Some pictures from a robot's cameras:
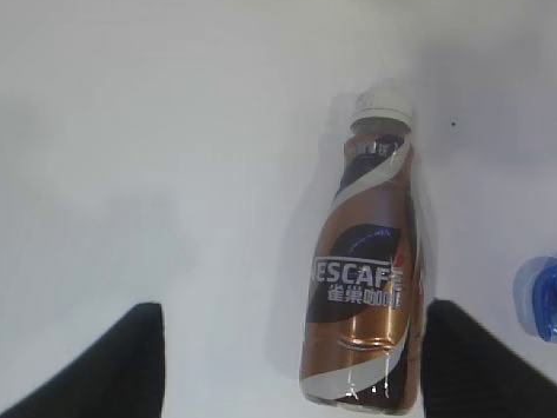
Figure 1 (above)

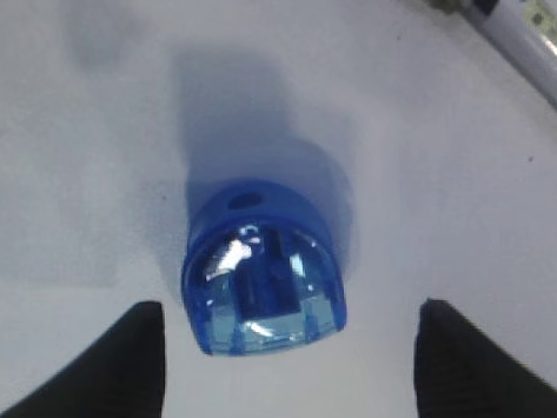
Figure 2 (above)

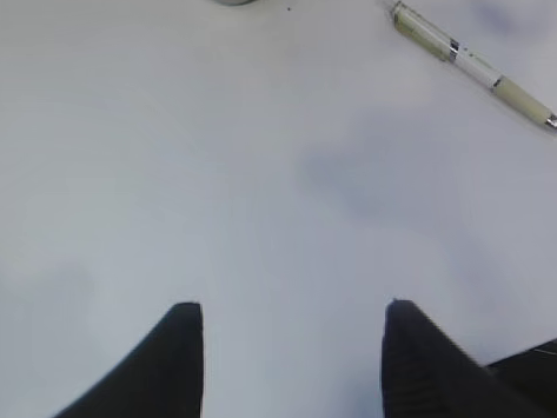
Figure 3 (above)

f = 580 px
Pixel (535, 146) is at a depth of 36.4 cm.
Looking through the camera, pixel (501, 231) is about 35.3 cm away.
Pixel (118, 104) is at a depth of 37.0 cm.
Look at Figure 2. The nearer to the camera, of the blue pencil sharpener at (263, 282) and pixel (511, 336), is the blue pencil sharpener at (263, 282).
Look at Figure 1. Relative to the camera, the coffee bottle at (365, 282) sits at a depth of 27.3 cm.
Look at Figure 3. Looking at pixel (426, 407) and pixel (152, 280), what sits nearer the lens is pixel (426, 407).
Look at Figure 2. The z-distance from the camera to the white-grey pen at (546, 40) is 11.4 cm.
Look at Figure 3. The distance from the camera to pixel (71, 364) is 33.7 cm.
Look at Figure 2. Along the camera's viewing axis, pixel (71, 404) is 8.1 cm out.
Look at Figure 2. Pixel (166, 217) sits 13.9 cm from the camera.
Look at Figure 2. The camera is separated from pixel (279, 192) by 13.1 cm.
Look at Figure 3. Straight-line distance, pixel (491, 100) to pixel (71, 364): 30.2 cm.
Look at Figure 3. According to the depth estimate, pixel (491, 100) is 37.0 cm from the camera.
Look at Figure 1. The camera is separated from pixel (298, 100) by 35.1 cm.
